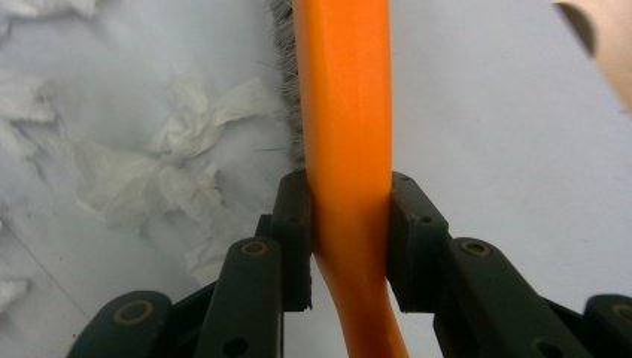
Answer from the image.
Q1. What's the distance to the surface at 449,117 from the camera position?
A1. Around 17.2 centimeters.

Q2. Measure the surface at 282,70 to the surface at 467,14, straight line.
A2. Around 10.5 centimeters.

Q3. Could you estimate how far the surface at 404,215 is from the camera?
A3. Around 7.9 centimeters.

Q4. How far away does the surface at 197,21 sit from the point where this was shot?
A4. Around 15.4 centimeters.

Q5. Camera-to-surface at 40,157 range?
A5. Around 14.2 centimeters.

